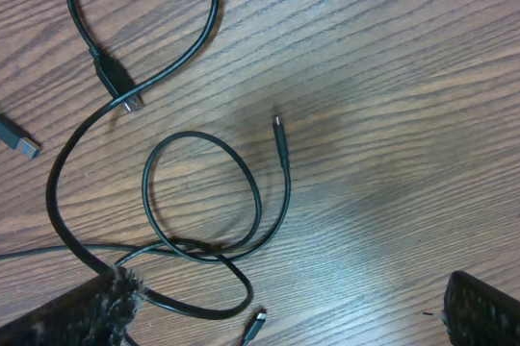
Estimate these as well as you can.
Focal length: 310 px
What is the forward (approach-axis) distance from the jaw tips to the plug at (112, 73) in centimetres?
15.6

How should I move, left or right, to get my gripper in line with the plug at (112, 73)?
left

